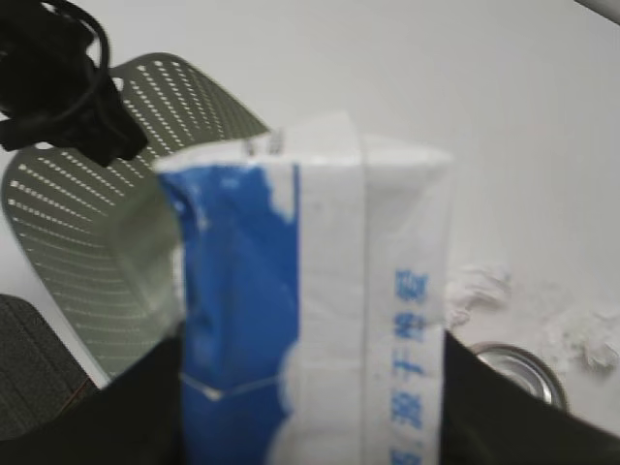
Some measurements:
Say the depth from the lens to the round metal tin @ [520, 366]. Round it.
9 inches
